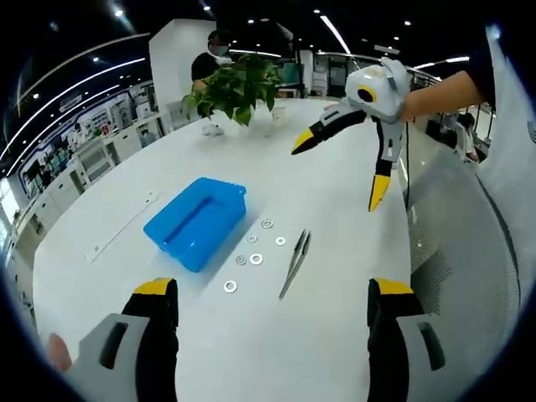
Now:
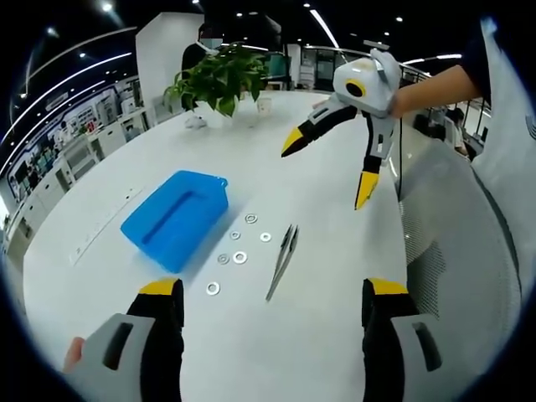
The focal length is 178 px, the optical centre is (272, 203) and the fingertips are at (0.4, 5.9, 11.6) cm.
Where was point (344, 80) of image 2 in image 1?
[356, 87]
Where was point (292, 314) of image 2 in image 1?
[303, 313]
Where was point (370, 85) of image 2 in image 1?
[380, 92]
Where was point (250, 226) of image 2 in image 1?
[266, 231]
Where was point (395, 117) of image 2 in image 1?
[404, 122]
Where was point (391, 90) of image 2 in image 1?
[400, 96]
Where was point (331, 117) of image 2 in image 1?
[341, 120]
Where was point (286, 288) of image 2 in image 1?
[298, 289]
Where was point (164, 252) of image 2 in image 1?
[185, 253]
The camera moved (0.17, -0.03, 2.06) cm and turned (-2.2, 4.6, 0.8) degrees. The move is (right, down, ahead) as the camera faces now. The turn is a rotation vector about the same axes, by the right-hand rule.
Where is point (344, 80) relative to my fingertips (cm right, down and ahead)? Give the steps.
In image 1: (356, 87)
Lens distortion: too large to triangulate
Depth by eye ≈ 15.7 cm
Right of the camera ≈ 8.3 cm
Down from the camera ≈ -14.1 cm
From the fingertips = (right, down, depth) − fingertips = (8.3, -14.1, 15.7) − (0.4, 5.9, 11.6) = (7.9, -20.0, 4.1) cm
If I closed now, would that point be between the fingertips? no
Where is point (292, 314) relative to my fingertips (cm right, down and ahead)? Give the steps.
In image 1: (303, 313)
Lens distortion: too large to triangulate
Depth by eye ≈ 17.4 cm
Right of the camera ≈ 2.3 cm
Down from the camera ≈ 12.7 cm
From the fingertips = (right, down, depth) − fingertips = (2.3, 12.7, 17.4) − (0.4, 5.9, 11.6) = (1.9, 6.8, 5.8) cm
If I closed now, would that point be between the fingertips? no
